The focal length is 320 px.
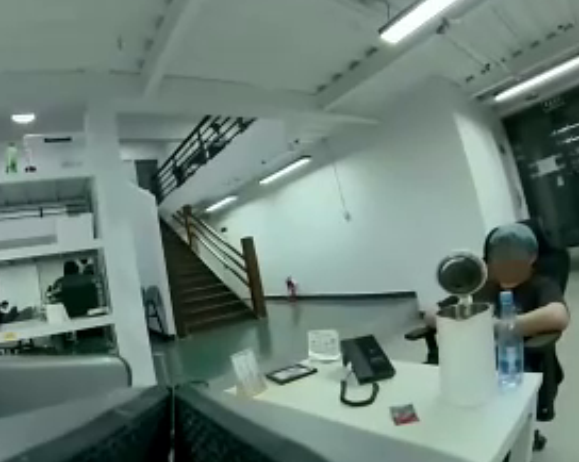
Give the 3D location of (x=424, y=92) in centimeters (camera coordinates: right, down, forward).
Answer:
(178.6, -171.3, 405.3)

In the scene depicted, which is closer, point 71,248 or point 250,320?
point 71,248

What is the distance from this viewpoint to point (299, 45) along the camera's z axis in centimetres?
268.1

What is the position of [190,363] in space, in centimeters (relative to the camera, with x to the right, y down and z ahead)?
(-97.1, 139.9, 310.6)

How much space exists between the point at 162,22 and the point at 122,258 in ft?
5.574

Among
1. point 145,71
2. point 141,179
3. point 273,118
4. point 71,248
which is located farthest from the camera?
point 141,179

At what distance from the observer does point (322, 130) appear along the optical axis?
16.493ft

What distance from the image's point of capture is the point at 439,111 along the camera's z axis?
156.38 inches

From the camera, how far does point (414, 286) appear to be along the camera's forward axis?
4523 mm

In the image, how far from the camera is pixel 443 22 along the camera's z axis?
2209mm

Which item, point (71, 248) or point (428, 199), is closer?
point (71, 248)

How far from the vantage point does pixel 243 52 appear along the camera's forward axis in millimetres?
2551

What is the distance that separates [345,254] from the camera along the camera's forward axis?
5332 mm

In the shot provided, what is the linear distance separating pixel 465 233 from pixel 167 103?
3622 mm

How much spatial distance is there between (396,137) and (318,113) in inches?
52.91

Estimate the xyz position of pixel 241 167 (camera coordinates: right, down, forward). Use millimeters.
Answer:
(-723, -1009, 5001)

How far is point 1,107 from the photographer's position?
5.328 ft

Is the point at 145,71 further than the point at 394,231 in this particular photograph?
No

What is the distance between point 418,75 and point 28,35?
4.029 m

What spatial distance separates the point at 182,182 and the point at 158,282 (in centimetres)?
222.3

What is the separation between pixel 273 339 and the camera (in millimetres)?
3762

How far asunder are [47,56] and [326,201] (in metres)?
4.503

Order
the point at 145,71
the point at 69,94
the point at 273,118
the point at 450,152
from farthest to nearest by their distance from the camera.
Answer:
the point at 450,152 > the point at 273,118 > the point at 145,71 > the point at 69,94
